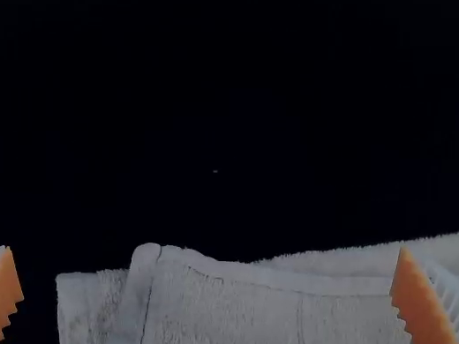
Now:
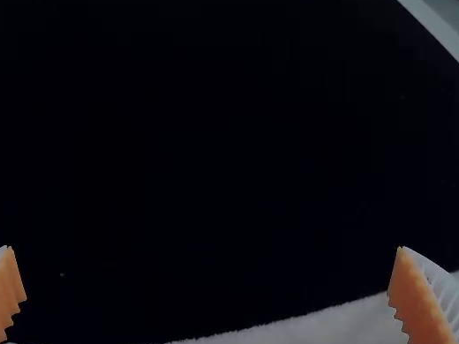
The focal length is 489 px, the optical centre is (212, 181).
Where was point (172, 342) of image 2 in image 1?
[337, 249]
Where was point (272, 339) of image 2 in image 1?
[436, 254]
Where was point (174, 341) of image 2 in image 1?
[339, 248]
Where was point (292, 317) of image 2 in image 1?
[454, 233]
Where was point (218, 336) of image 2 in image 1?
[383, 246]
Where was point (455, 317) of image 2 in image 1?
on the gripper
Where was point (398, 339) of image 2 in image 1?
out of view
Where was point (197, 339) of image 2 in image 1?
[360, 249]
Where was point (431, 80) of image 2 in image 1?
out of view
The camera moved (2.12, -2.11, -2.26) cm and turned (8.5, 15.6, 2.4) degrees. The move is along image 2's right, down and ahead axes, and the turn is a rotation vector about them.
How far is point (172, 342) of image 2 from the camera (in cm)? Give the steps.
Same point in image 1: (337, 249)
Lens distortion: too large to triangulate
Estimated depth ≈ 25.4 cm
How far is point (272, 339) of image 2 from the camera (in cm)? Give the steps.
Same point in image 1: (436, 254)
Lens distortion: too large to triangulate
Estimated depth ≈ 27.4 cm
